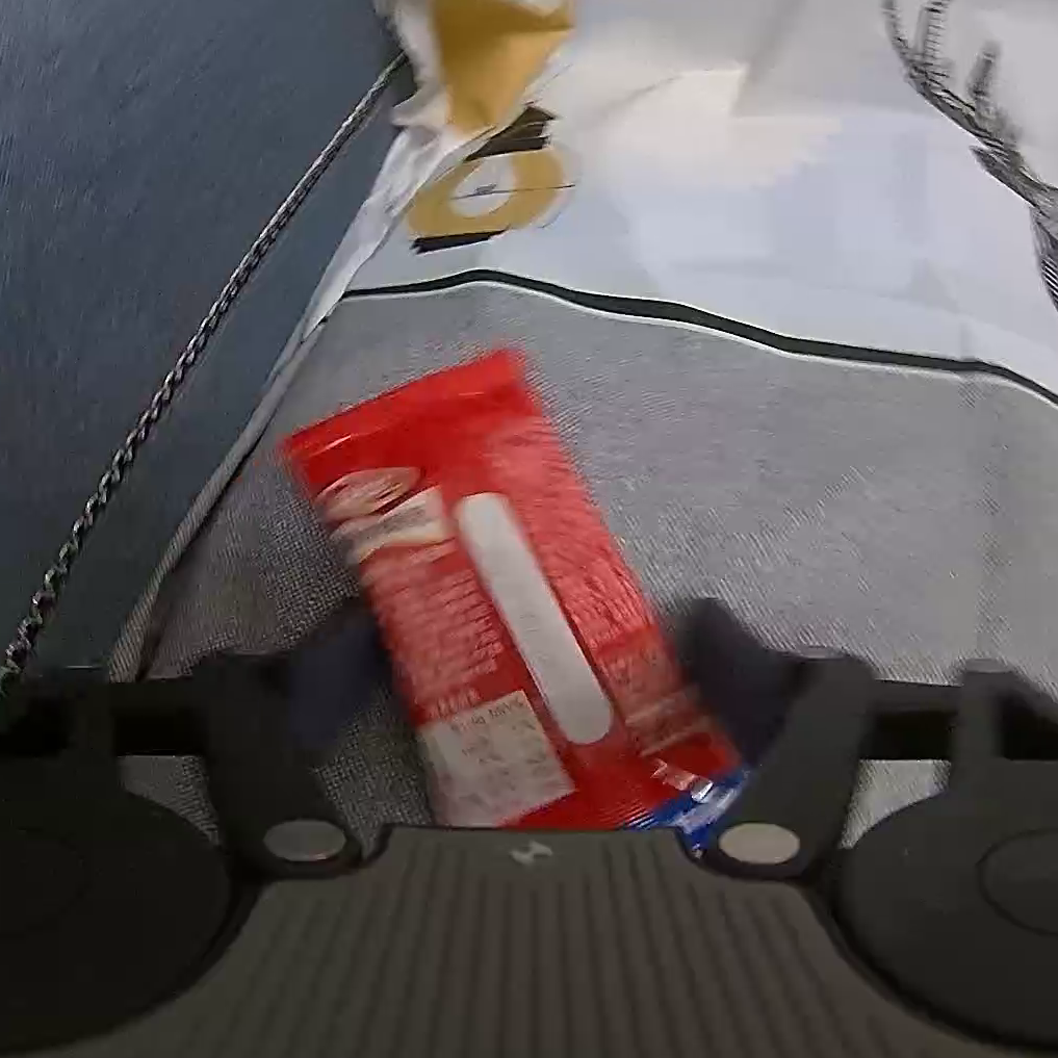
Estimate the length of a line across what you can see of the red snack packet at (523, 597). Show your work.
True span ~ 4.8 cm
Opposite edges: (393, 662), (616, 551)
Span in pixels = sqrt((616 - 393)**2 + (662 - 551)**2) = 249 px
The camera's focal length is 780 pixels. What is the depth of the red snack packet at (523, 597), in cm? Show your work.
Distance from the camera = focal length * true span / span in pixels = 780 * 4.8 / 249 = 15.0 cm
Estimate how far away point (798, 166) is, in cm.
27.2
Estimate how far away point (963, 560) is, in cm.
16.9
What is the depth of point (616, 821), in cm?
12.5
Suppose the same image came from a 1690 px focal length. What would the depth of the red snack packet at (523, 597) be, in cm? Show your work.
Distance from the camera = focal length * true span / span in pixels = 1690 * 4.8 / 249 = 32.6 cm
